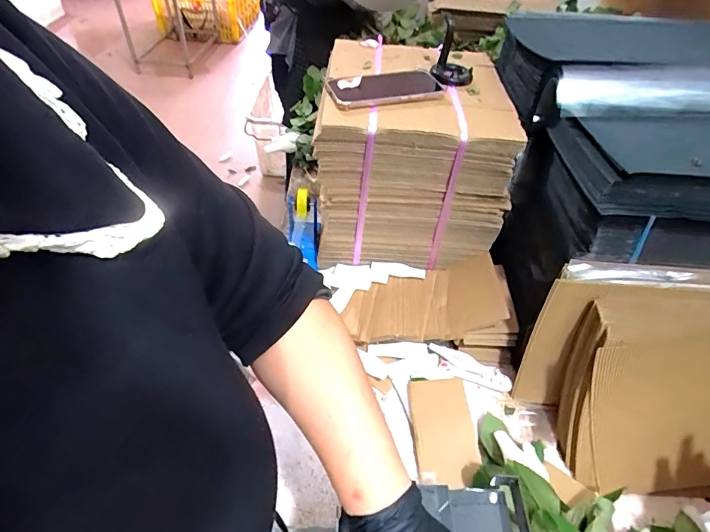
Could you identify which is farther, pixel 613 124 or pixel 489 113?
pixel 489 113

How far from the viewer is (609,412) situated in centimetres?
51.8

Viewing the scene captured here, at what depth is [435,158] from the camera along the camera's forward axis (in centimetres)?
57.6

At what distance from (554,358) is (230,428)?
51.2 cm

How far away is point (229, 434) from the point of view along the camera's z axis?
18.8 cm

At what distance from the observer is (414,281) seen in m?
0.701

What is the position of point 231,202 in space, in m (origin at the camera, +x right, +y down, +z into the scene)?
(-0.085, -0.044, 0.285)

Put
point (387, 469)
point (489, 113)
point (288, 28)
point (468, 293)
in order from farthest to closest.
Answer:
point (288, 28), point (468, 293), point (489, 113), point (387, 469)

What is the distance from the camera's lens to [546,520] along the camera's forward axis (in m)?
0.412

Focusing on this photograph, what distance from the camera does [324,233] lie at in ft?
2.238

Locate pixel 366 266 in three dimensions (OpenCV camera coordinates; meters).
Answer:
(0.020, 0.001, 0.707)

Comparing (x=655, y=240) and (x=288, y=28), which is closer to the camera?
(x=655, y=240)

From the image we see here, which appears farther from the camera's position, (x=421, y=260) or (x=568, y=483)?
(x=421, y=260)

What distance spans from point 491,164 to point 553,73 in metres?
0.145

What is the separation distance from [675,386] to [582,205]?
0.250m

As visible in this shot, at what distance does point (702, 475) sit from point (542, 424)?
0.624ft

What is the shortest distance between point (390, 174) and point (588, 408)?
0.402 meters

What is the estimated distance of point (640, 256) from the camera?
509mm

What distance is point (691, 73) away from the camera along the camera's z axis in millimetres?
572

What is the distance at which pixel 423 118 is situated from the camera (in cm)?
55.0

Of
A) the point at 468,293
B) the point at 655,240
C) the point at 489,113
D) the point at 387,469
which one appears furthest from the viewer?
the point at 468,293

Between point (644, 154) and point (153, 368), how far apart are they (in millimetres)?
679

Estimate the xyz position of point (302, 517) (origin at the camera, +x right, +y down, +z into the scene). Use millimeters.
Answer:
(-62, 296, 486)
